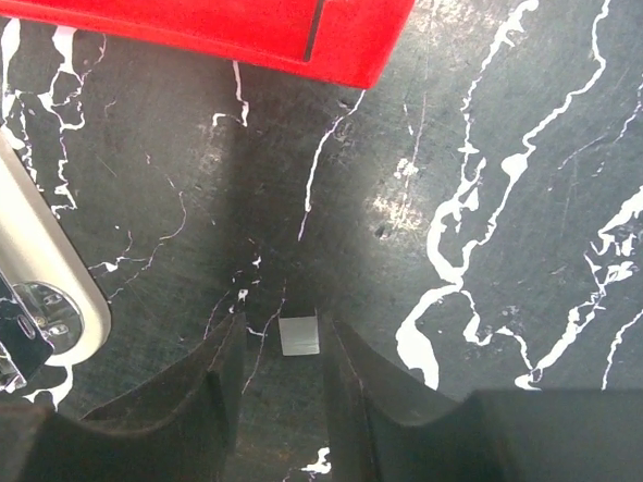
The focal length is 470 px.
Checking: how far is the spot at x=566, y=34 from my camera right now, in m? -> 0.129 m
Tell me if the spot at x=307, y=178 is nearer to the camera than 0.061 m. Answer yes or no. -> no
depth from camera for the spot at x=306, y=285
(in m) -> 0.157 m
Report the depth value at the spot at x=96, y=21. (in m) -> 0.094 m
